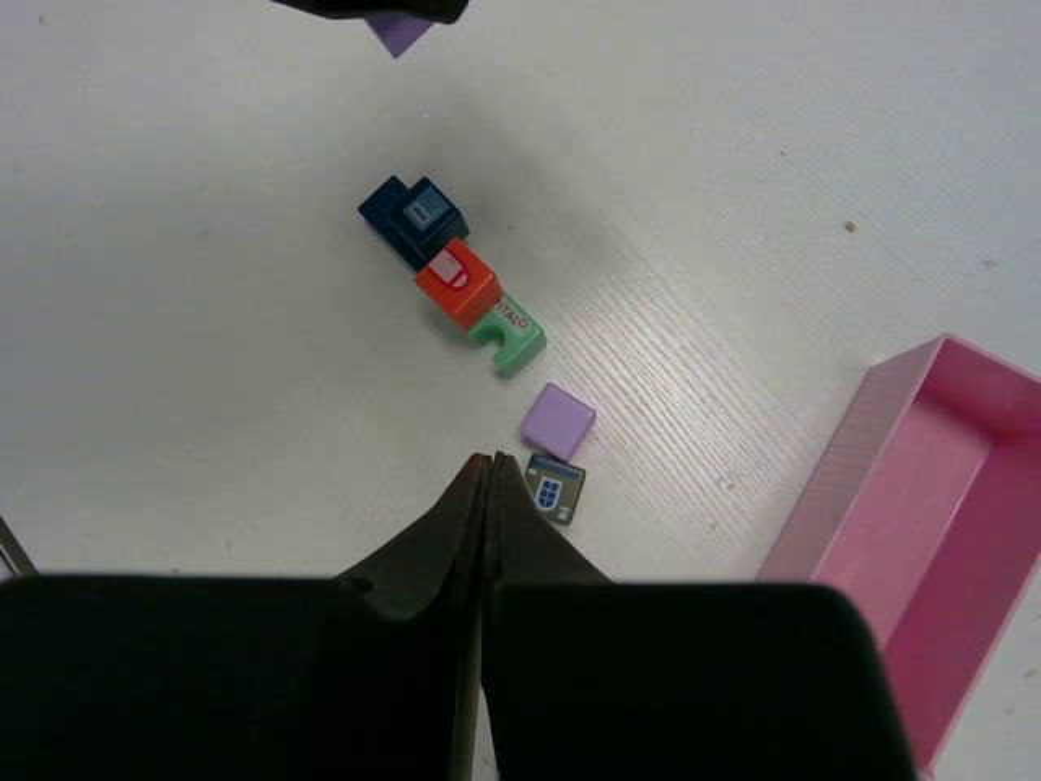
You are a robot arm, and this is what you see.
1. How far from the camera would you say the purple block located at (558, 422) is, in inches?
12.7
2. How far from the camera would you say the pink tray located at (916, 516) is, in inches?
12.7
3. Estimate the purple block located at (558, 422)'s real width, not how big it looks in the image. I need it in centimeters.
3.0
